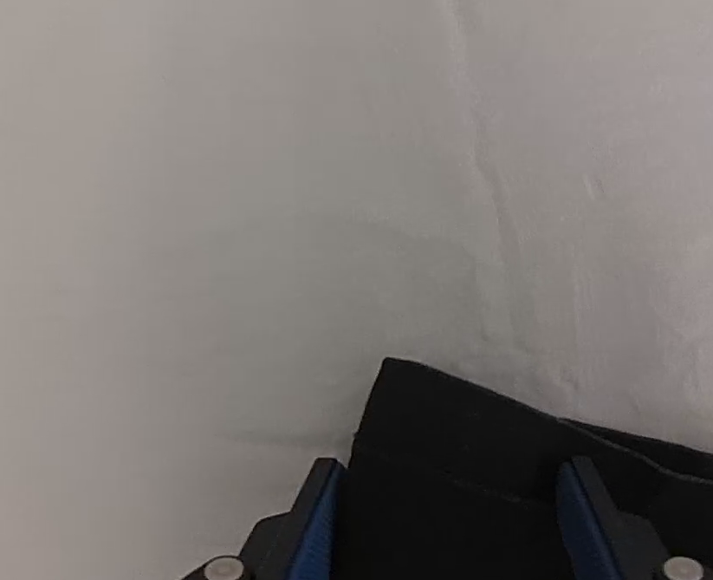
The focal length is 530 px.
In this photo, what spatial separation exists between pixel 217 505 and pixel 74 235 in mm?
92

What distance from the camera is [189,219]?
14.1cm

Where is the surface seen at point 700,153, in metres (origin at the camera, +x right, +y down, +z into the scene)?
(0.092, -0.040, 0.120)

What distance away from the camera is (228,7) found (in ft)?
0.516

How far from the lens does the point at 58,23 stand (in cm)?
17.8

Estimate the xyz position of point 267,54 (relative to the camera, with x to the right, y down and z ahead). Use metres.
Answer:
(-0.029, -0.071, 0.149)

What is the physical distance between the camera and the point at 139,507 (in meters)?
0.128

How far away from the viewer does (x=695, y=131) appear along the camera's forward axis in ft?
0.397

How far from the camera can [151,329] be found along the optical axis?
136 millimetres

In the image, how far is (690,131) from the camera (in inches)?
4.77

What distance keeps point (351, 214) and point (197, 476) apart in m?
0.077

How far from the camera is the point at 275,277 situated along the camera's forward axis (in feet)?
0.432

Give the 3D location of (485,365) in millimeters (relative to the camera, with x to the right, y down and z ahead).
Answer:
(31, 18, 123)

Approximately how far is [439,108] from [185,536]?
131 mm

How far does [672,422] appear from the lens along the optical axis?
4.46 inches

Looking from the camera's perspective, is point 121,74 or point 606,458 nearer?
point 606,458

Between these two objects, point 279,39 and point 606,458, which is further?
point 279,39

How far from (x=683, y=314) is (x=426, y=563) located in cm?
8.8

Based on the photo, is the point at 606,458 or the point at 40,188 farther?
the point at 40,188

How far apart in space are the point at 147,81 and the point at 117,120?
1.6cm
